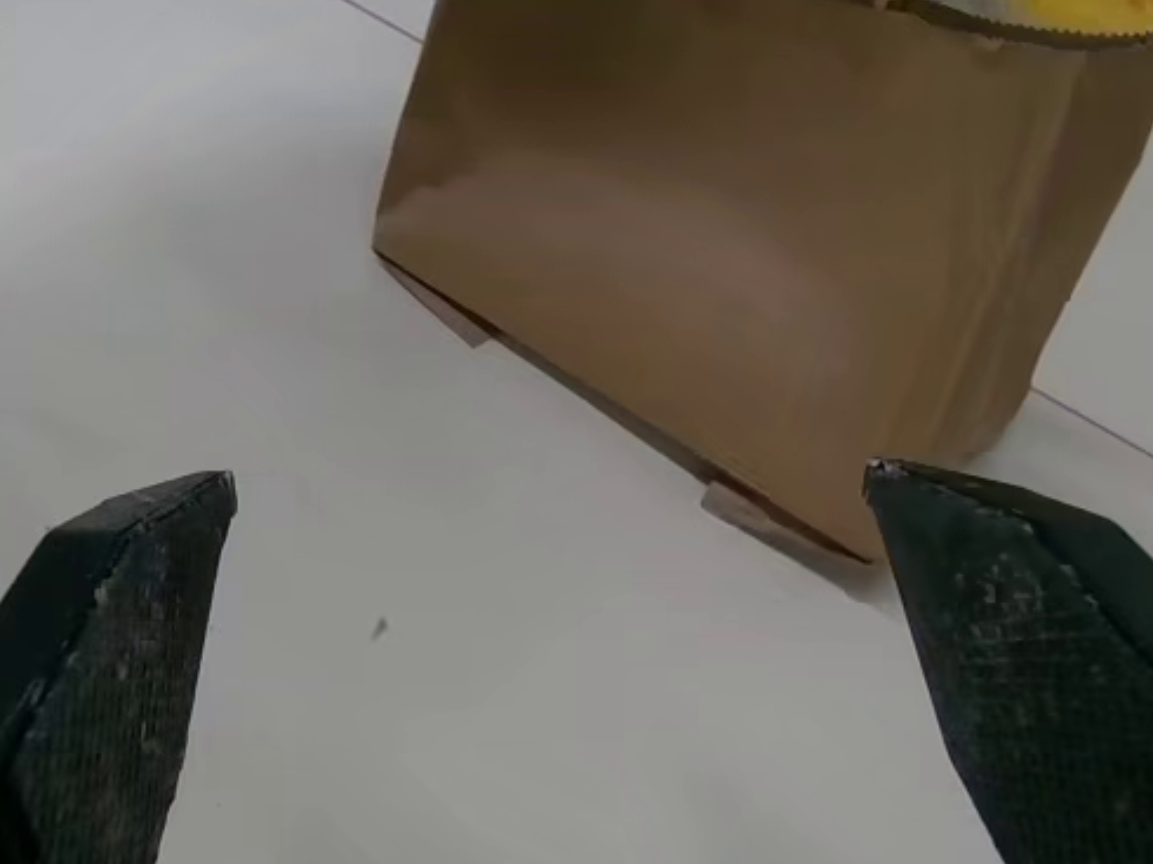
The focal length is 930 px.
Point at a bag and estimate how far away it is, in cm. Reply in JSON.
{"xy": [749, 201], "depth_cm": 25.5}
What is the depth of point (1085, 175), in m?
0.226
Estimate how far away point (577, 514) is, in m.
0.273
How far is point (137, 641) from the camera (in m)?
0.076
